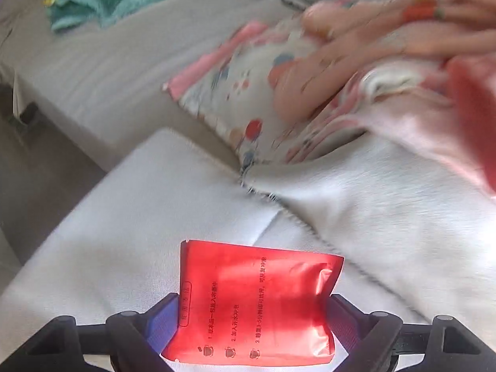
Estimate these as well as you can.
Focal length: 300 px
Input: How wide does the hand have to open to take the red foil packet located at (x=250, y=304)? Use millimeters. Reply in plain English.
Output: Edge to edge, the red foil packet located at (x=250, y=304) spans 62mm.
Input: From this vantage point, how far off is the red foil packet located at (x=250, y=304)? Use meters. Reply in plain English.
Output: The red foil packet located at (x=250, y=304) appears at a camera distance of 0.119m.
